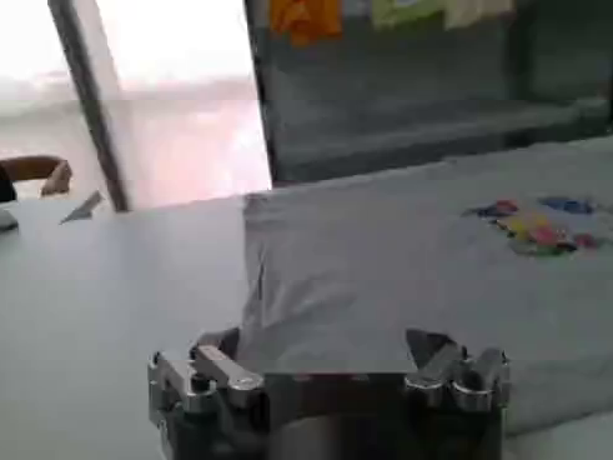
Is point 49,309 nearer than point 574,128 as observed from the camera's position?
Yes

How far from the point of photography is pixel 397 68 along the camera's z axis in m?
1.495

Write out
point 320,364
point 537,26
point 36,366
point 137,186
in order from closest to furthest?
point 320,364 < point 36,366 < point 537,26 < point 137,186

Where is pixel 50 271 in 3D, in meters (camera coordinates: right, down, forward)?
(-0.314, 0.051, 0.494)

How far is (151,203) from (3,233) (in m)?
1.191

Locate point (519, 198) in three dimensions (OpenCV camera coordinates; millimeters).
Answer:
(262, -39, 509)

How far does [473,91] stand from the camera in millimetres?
1555

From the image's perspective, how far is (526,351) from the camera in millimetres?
272

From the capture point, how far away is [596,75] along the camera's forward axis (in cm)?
117.8

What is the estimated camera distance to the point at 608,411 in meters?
0.227

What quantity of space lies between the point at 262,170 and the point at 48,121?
91.0cm

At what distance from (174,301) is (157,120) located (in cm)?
148.3

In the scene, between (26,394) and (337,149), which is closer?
(26,394)

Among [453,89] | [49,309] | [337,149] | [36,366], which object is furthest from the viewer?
[453,89]

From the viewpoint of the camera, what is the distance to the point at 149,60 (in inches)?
63.14

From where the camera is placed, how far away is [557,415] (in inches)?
8.88

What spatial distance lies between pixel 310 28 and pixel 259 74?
19.1 cm

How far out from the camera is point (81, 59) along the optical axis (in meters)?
1.592

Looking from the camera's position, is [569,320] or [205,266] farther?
[205,266]

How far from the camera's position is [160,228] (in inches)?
22.73

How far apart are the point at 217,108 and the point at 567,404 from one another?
1.641 meters

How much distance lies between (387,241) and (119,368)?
0.285m

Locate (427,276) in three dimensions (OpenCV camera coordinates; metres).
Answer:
(0.108, 0.042, 0.372)
